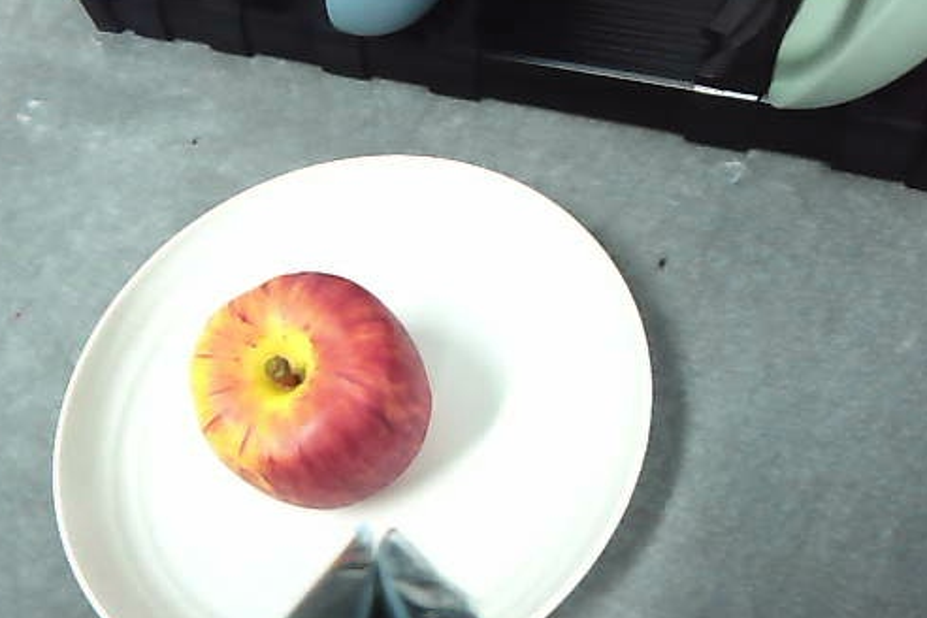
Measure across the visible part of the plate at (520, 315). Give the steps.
Actual size ~ 19.9 cm
Edges: (55, 456), (648, 369)
Size in pixels = sqrt((648 - 55)**2 + (456 - 369)**2) = 599 px
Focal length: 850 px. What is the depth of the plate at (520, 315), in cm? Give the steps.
Depth = focal length * actual size / size in pixels = 850 * 19.9 / 599 = 28.2 cm
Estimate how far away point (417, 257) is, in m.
0.317
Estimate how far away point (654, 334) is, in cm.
28.9
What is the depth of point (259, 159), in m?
0.374
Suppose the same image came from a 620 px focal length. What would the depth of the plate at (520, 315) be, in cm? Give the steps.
Depth = focal length * actual size / size in pixels = 620 * 19.9 / 599 = 20.6 cm
